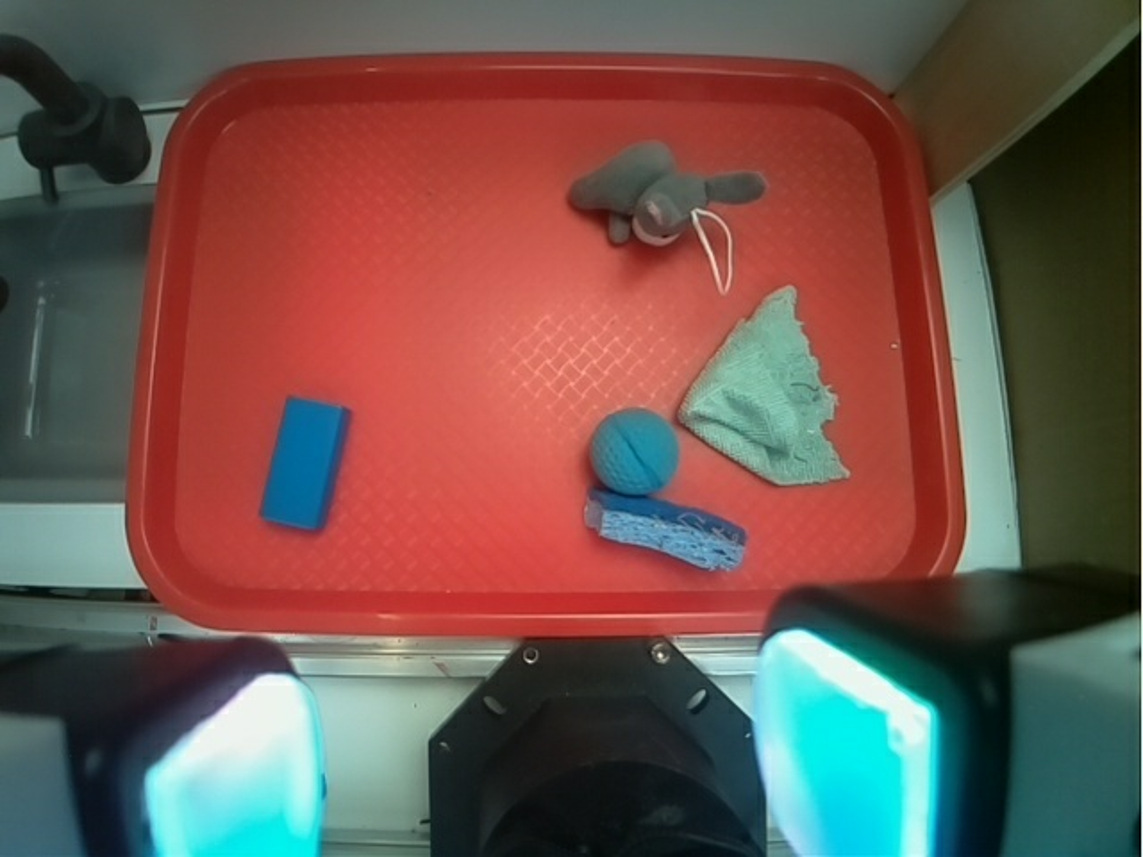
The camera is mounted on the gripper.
Input: How wide is the blue block, for grasping purposes in centimetres?
Output: 3.2 cm
Input: Let me know the depth of the blue block. Report lengths in centimetres.
Output: 28.4 cm
Input: Along whichever side is longest, how long is the blue block in centimetres?
Output: 6.2 cm
